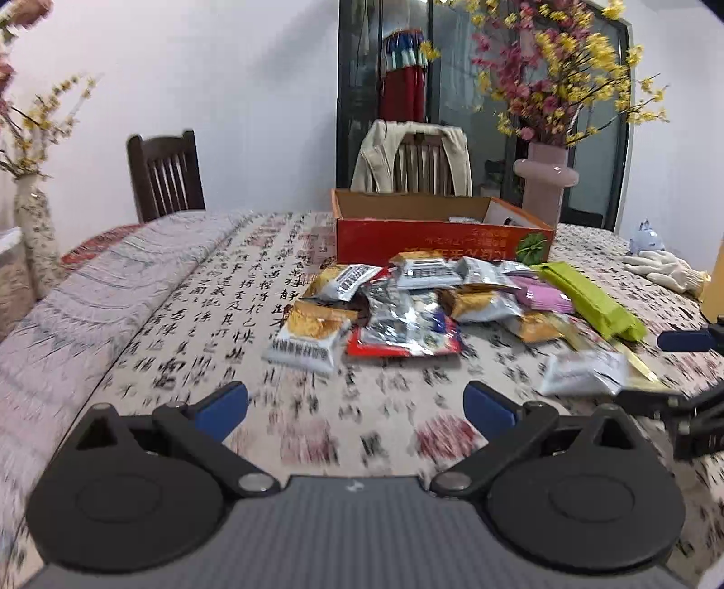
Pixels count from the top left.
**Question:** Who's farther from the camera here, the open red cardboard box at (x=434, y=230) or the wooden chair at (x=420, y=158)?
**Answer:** the wooden chair

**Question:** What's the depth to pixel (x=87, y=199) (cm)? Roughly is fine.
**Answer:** 55 centimetres

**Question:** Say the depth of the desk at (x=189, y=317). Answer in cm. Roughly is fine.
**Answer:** 32 centimetres

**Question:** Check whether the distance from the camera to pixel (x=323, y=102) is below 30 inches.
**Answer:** nope

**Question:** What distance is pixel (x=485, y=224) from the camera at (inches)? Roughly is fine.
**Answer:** 16 inches

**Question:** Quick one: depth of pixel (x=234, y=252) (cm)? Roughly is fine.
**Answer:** 49 centimetres

